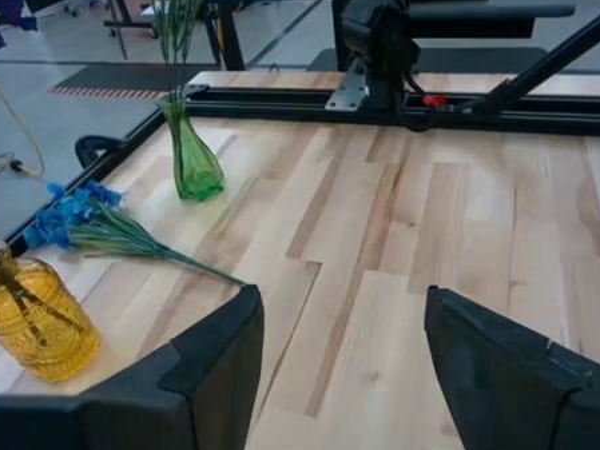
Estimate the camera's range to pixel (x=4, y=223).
2.091 meters
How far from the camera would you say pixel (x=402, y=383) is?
0.333 meters
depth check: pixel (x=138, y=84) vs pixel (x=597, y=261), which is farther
pixel (x=138, y=84)
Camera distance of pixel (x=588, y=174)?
0.486 meters
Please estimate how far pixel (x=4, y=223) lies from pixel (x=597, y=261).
2.402 meters
